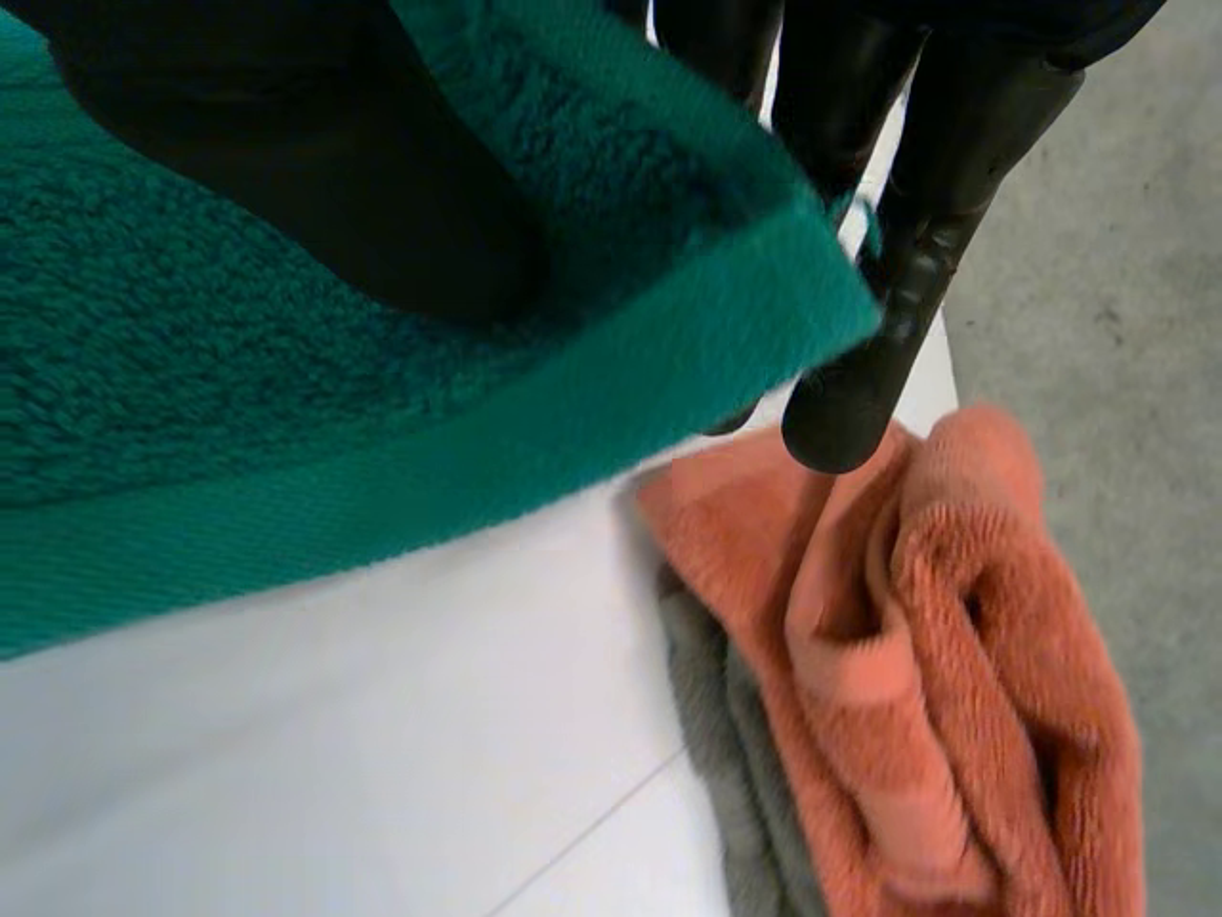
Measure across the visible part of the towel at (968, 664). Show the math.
True span ~ 9.1 cm
Edge pixels: (775, 738), (1089, 619)
Span in the image = sqrt((1089 - 775)**2 + (738 - 619)**2) = 336 px
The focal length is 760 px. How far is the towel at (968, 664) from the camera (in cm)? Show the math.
Depth = focal length * true span / span in the image = 760 * 9.1 / 336 = 20.6 cm
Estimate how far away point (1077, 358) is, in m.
0.535
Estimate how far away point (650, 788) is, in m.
0.259
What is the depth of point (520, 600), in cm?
22.5
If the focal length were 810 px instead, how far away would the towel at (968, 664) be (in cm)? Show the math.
Depth = focal length * true span / span in the image = 810 * 9.1 / 336 = 21.9 cm
